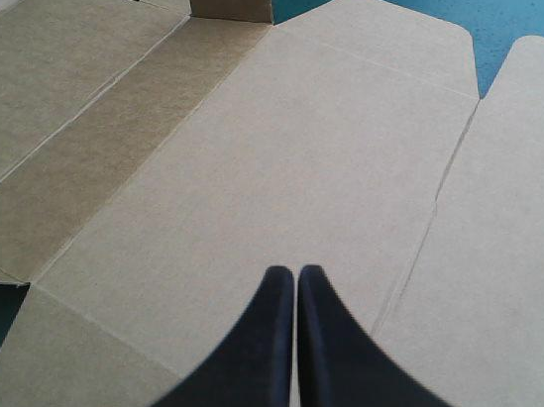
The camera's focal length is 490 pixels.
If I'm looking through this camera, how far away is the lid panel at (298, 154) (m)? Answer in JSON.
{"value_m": 0.351}
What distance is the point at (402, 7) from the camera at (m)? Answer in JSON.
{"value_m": 0.454}
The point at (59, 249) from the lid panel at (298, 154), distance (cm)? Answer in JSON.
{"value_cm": 16.8}
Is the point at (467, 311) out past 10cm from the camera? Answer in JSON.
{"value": true}
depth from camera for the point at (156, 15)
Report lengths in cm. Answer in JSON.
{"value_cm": 45.9}
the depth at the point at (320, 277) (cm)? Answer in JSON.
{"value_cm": 11.1}
